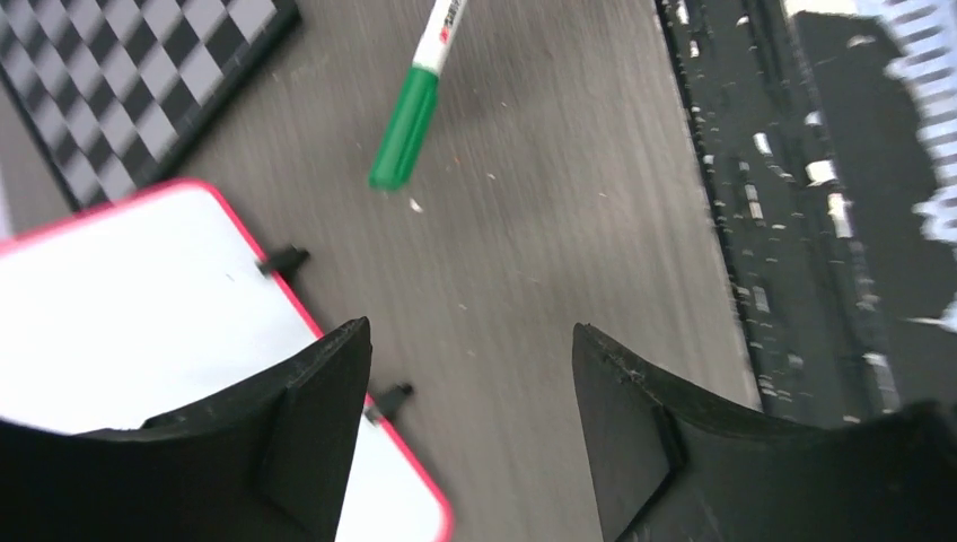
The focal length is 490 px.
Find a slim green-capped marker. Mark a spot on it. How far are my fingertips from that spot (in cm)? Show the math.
Where the fingertips would meet: at (470, 332), depth ≈ 14.9 cm
Slim green-capped marker: at (389, 174), depth ≈ 15.7 cm
Forward = object depth - fingertip depth = 15.7 - 14.9 = 0.8 cm
Right of the fingertips ≈ -2.6 cm
Down from the fingertips ≈ -5.0 cm
Total distance = sqrt(forward^2 + right^2 + down^2) = sqrt(0.8^2 + (-2.6)^2 + (-5.0)^2) = 5.7 cm
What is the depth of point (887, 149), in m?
0.258
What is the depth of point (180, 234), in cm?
37.6
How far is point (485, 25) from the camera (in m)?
0.338
